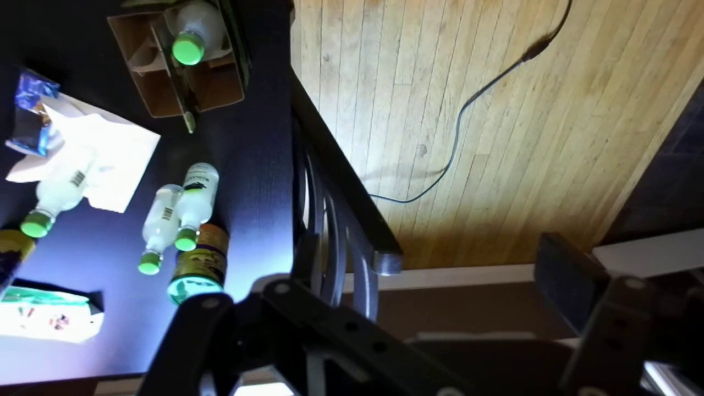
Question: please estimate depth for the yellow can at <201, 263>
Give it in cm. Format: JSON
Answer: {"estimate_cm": 64.8}

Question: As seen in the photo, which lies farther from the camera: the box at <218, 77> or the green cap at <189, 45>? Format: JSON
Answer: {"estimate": "box"}

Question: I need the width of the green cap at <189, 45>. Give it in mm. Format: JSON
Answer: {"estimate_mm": 28}

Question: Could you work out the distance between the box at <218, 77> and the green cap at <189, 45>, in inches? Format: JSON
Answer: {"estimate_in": 4.6}

